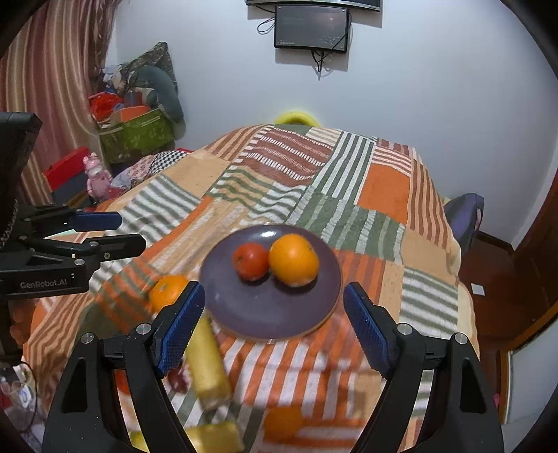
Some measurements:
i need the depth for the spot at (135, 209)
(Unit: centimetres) The spot at (135, 209) sits about 36.5 cm away.
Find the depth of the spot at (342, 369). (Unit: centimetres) Its depth is about 18.2 cm.
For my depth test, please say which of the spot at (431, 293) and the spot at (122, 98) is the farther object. The spot at (122, 98) is further away.
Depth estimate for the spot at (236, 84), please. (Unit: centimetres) It's roughly 113.6 cm from the lens.
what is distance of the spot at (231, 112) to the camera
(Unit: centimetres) Approximately 128.7 cm.
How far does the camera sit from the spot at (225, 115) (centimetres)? 130.7 cm, roughly.
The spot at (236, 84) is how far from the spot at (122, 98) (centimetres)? That's roughly 87.2 cm.
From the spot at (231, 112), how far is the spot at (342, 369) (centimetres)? ~149.8 cm
